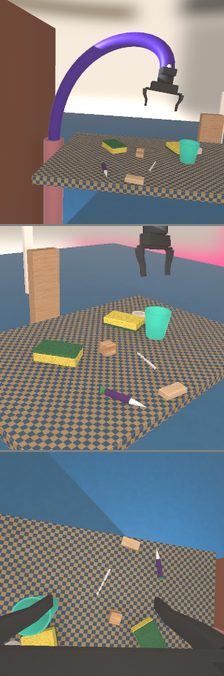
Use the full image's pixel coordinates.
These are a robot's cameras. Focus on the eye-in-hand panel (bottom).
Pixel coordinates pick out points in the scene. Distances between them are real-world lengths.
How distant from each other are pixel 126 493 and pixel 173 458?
0.734 meters

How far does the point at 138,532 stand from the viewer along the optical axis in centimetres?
109.8

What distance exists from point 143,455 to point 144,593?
156.5 centimetres

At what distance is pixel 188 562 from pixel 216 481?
1675mm

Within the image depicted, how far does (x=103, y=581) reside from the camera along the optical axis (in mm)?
318

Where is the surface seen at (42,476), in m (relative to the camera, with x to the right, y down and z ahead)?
(-0.658, -0.830, 1.029)

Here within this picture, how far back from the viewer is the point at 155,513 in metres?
1.141

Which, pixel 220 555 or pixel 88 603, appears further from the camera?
pixel 220 555

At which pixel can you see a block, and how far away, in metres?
(115, 617), 0.290 metres

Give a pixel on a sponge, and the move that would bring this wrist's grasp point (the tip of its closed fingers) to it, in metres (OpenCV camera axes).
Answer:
[148, 634], offset (0.110, 0.158, 0.187)

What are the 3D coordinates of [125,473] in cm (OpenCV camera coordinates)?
(14.0, -95.1, 113.8)

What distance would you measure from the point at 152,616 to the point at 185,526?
48.12 inches

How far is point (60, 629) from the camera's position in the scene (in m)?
0.298

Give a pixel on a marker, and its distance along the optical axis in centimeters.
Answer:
[158,567], 33.5 centimeters

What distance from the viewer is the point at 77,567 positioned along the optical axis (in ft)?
1.045

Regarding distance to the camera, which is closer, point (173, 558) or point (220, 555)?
point (173, 558)

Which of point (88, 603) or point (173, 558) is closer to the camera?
point (88, 603)

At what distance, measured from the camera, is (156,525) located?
113.0 centimetres

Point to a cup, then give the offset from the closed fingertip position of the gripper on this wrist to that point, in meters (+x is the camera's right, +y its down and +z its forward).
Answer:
(42, 621), offset (-0.160, 0.101, 0.153)

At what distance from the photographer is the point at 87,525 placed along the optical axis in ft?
3.414

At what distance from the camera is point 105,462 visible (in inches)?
44.17
